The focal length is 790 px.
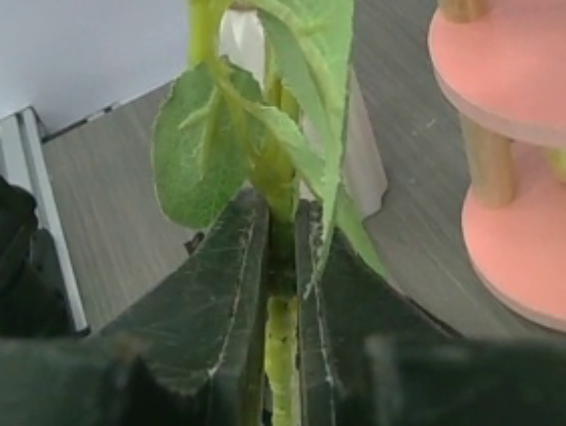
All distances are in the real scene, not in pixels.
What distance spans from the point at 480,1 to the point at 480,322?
0.220 m

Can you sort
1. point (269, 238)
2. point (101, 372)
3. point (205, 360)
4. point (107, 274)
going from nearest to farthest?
point (101, 372)
point (205, 360)
point (269, 238)
point (107, 274)

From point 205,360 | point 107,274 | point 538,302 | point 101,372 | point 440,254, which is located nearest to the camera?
point 101,372

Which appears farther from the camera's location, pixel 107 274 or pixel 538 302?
pixel 107 274

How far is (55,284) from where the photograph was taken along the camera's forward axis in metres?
0.644

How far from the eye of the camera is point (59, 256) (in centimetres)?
70.6

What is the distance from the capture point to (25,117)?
2.861 ft

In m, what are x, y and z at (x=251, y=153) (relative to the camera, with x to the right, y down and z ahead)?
(-0.005, -0.009, 0.123)

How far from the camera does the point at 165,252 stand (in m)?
0.676

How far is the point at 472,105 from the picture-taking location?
40.8cm

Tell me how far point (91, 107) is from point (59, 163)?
13.1 cm

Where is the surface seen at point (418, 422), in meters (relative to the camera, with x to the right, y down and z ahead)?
(0.006, 0.010, 0.038)

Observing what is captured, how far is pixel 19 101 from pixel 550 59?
640mm

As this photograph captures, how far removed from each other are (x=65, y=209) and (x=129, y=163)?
74 mm

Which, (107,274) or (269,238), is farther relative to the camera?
(107,274)

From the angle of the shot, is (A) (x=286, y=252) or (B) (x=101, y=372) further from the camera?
(A) (x=286, y=252)

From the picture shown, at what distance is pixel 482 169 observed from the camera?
541 millimetres

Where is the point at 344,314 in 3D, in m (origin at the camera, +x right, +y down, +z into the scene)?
(0.007, 0.011, 0.089)

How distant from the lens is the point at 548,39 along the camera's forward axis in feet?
1.382

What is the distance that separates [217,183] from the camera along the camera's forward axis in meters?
0.127

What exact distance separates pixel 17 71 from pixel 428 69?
445 mm

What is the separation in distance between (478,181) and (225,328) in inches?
19.33

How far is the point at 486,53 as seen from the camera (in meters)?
0.429
